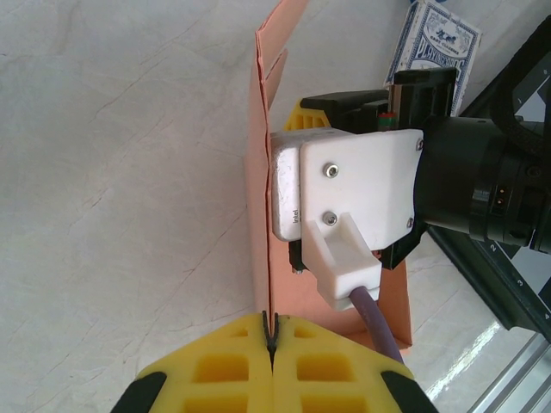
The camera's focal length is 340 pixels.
Pixel (x=201, y=120) and pixel (x=525, y=372) differ in depth, and the closer of them is pixel (x=201, y=120).
The distance between the camera and pixel (x=540, y=200) comes out to 12.7 cm.
The estimated depth of pixel (x=201, y=85) from the camera is 24.9 cm.
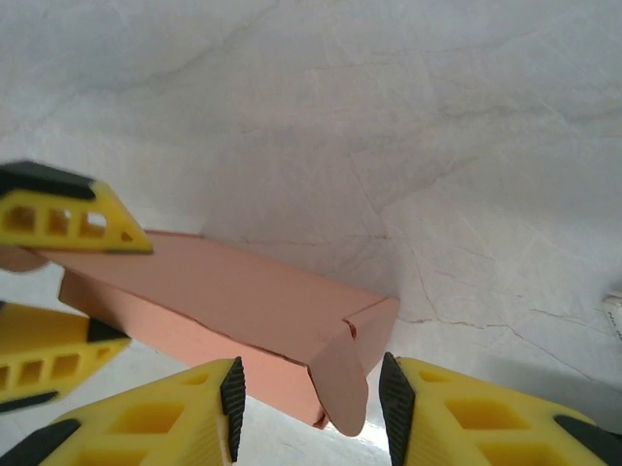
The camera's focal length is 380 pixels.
Pixel (x=84, y=365) and pixel (x=398, y=103) differ in depth, and the closer of them is pixel (x=84, y=365).
The distance between the camera and pixel (x=424, y=98) comes out to 23.2 cm.
The estimated depth of pixel (x=543, y=349) from the camera is 20.1 cm.
